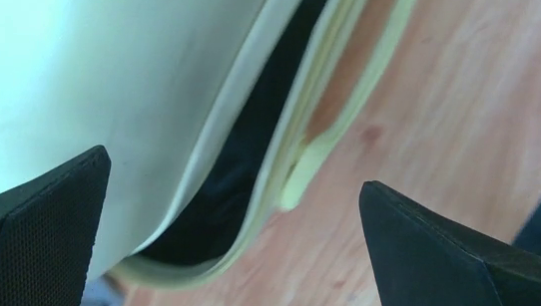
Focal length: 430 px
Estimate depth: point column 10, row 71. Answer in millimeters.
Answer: 150mm.
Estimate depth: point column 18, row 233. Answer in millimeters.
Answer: 88mm.
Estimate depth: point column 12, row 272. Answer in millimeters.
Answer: 84mm.
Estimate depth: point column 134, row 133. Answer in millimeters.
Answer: 180mm.
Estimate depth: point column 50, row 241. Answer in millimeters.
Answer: 101mm.
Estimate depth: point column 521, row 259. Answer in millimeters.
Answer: 85mm.
